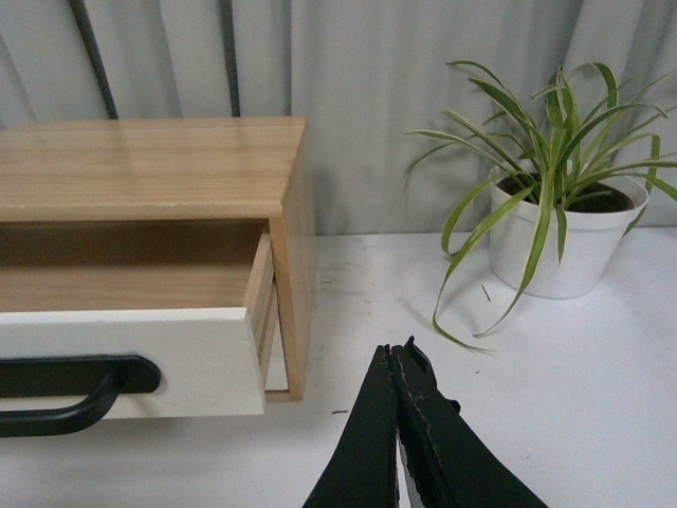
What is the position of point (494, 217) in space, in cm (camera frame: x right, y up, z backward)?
(17.6, 4.7, -47.6)

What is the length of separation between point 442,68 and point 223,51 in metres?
0.28

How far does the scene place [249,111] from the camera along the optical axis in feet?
1.84

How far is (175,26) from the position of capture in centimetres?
48.9

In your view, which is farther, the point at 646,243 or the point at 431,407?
the point at 646,243

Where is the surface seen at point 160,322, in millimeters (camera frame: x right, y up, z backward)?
(-90, -32, -212)

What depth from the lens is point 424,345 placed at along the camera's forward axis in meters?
0.49

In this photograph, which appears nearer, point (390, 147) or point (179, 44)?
point (179, 44)

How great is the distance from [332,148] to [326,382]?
0.34 m

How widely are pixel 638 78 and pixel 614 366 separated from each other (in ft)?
1.27

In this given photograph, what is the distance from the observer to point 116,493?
340 mm

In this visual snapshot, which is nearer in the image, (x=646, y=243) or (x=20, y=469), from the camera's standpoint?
(x=20, y=469)

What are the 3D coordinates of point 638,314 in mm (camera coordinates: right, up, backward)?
(376, -70, -524)

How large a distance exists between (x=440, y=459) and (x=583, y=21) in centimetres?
61.0

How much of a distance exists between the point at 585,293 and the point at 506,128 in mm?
253

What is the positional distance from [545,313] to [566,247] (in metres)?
0.09

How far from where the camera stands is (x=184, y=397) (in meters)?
0.24

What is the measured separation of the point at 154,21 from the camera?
498mm

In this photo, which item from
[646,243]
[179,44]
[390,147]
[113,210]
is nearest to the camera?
[113,210]

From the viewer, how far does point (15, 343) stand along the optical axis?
0.713 feet

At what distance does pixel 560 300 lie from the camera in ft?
1.81

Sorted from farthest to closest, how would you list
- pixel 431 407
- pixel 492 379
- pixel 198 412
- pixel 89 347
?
pixel 492 379 → pixel 198 412 → pixel 89 347 → pixel 431 407

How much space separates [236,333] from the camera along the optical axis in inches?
8.61
